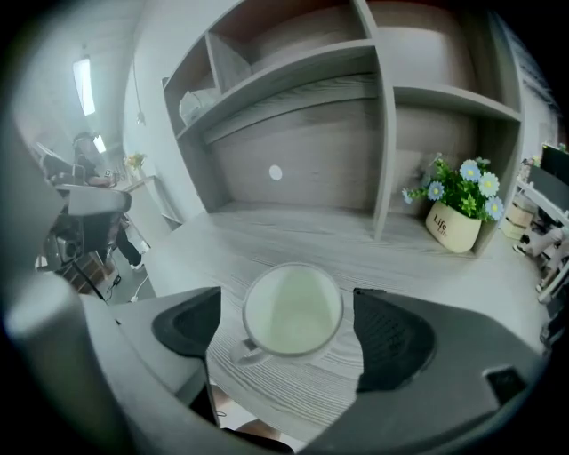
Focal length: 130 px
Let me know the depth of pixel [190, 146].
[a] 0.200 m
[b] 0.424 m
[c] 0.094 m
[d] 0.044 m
b
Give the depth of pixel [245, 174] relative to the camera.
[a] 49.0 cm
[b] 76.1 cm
a
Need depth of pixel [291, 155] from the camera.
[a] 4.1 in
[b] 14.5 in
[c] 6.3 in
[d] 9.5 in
b
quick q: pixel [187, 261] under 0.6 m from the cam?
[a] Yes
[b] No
a
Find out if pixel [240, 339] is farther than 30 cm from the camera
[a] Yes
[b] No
b
